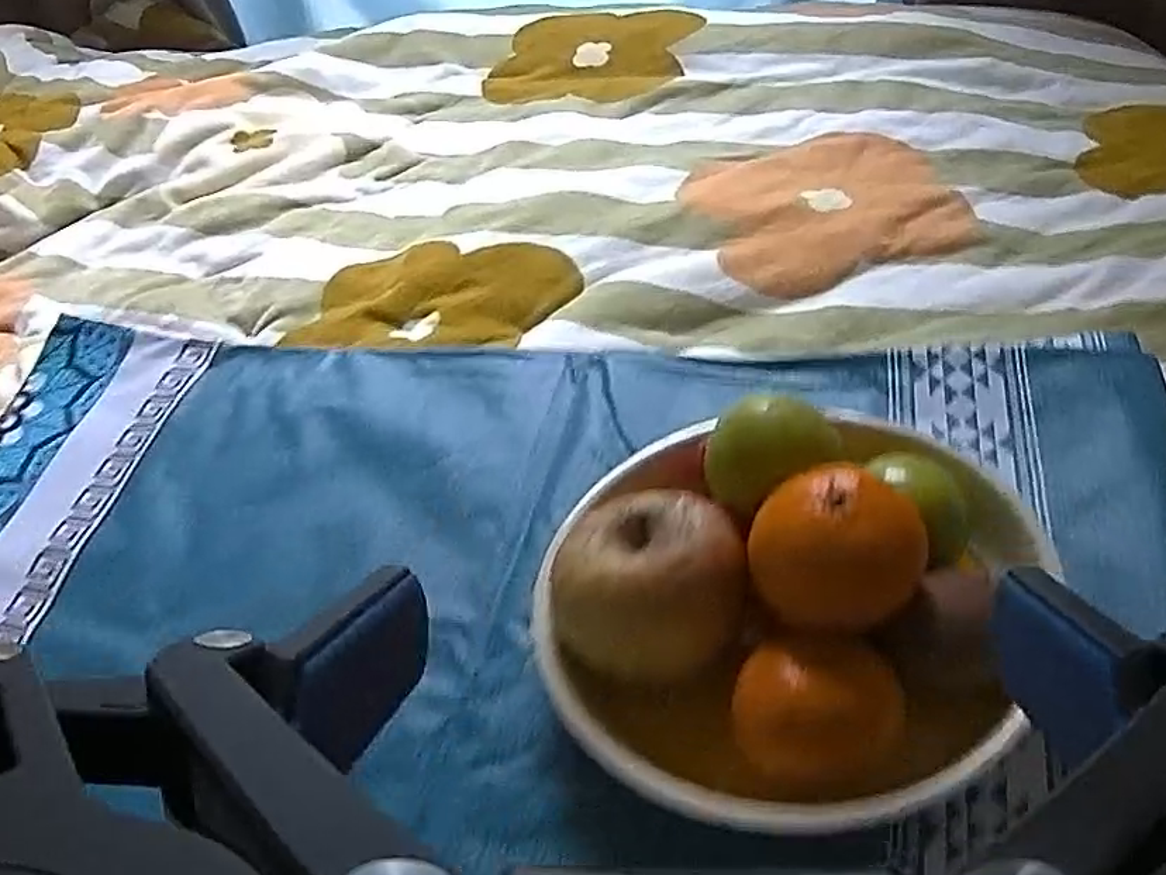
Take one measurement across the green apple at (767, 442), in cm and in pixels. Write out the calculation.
True size ~ 5.1 cm
Endpoints: (706, 481), (818, 411)
Size in the image = sqrt((818 - 706)**2 + (481 - 411)**2) = 132 px
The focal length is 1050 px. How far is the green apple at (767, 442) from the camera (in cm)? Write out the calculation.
Distance from the camera = focal length * true size / size in the image = 1050 * 5.1 / 132 = 40.6 cm
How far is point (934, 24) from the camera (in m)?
1.33
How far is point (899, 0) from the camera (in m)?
1.64
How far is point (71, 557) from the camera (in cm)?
45.5
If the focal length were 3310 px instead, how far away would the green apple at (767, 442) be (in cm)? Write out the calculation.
Distance from the camera = focal length * true size / size in the image = 3310 * 5.1 / 132 = 127.9 cm
